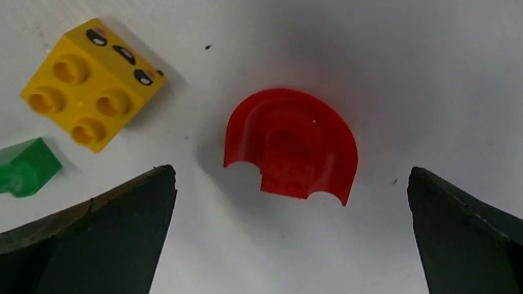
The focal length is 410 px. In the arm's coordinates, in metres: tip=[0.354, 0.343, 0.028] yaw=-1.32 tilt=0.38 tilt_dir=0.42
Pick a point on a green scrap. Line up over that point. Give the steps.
Green scrap: pixel (17, 169)
Spot straight below the gripper: (289, 175)
Gap right in the image: about -0.107 m
Gap up in the image: about -0.003 m
Image right, in the arm's axes = (cos(yaw), sin(yaw)) = (cos(-1.32), sin(-1.32)) = (0.248, -0.969)
Image up, in the arm's axes = (-sin(yaw), cos(yaw)) = (0.969, 0.248)
Move = gap right * image right + gap up * image up = -0.107 * (0.248, -0.969) + (-0.003) * (0.969, 0.248) = (-0.029, 0.103) m
New position = tip + move = (0.354, 0.343) + (-0.029, 0.103) = (0.325, 0.446) m
Length of the move = sqrt((-0.029)^2 + 0.103^2) = 0.107 m
Lined up already (within 0.02 m)? 0.107 >= 0.02, so no
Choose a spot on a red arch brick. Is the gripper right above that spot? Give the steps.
Red arch brick: pixel (291, 143)
Spot straight below the gripper: (289, 175)
Gap right in the image: about 0.002 m
Gap up in the image: about 0.015 m
Image right, in the arm's axes = (cos(yaw), sin(yaw)) = (cos(-1.32), sin(-1.32)) = (0.248, -0.969)
Image up, in the arm's axes = (-sin(yaw), cos(yaw)) = (0.969, 0.248)
Move = gap right * image right + gap up * image up = 0.002 * (0.248, -0.969) + 0.015 * (0.969, 0.248) = (0.015, 0.002) m
New position = tip + move = (0.354, 0.343) + (0.015, 0.002) = (0.369, 0.345) m
Length of the move = sqrt(0.015^2 + 0.002^2) = 0.015 m
Lined up (within 0.02 m)? 0.015 < 0.02, so yes
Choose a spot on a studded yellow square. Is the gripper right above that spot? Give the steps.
Studded yellow square: pixel (92, 84)
Spot straight below the gripper: (289, 175)
Gap right in the image: about -0.062 m
Gap up in the image: about 0.037 m
Image right, in the arm's axes = (cos(yaw), sin(yaw)) = (cos(-1.32), sin(-1.32)) = (0.248, -0.969)
Image up, in the arm's axes = (-sin(yaw), cos(yaw)) = (0.969, 0.248)
Move = gap right * image right + gap up * image up = -0.062 * (0.248, -0.969) + 0.037 * (0.969, 0.248) = (0.020, 0.069) m
New position = tip + move = (0.354, 0.343) + (0.020, 0.069) = (0.374, 0.412) m
Length of the move = sqrt(0.020^2 + 0.069^2) = 0.072 m
Lined up (within 0.02 m)? 0.072 >= 0.02, so no
